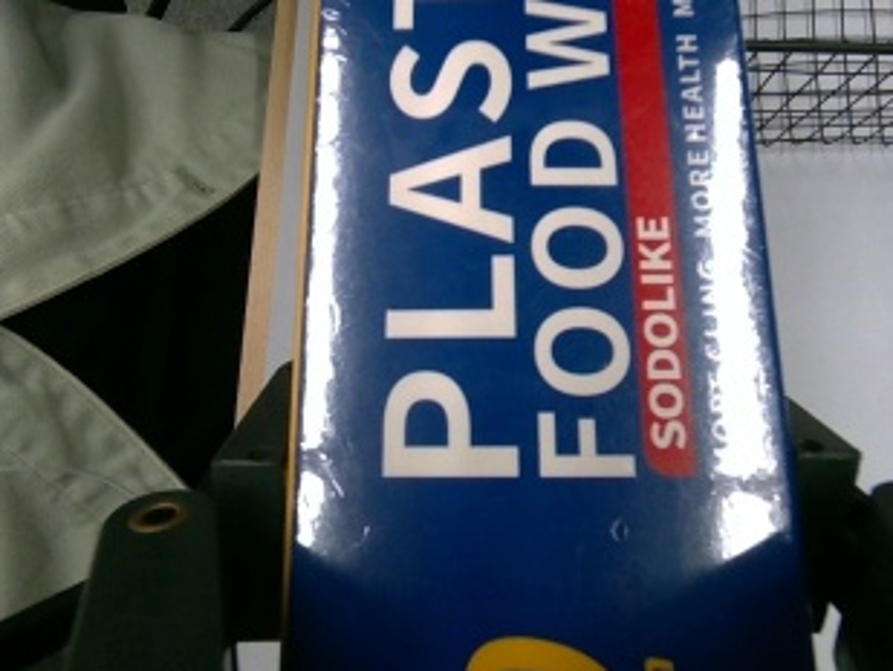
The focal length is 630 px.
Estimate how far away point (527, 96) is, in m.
0.08
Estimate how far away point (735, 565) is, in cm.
6.6
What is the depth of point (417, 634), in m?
0.07
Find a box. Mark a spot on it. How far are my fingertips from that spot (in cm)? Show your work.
Where the fingertips would meet: at (502, 383), depth ≈ 11.2 cm
Box: at (544, 536), depth ≈ 6.8 cm
Forward = object depth - fingertip depth = 6.8 - 11.2 = -4.4 cm
Right of the fingertips ≈ 0.1 cm
Down from the fingertips ≈ 1.4 cm
Total distance = √(forward² + right² + down²) = √((-4.4)² + 0.1² + 1.4²) = 4.6 cm
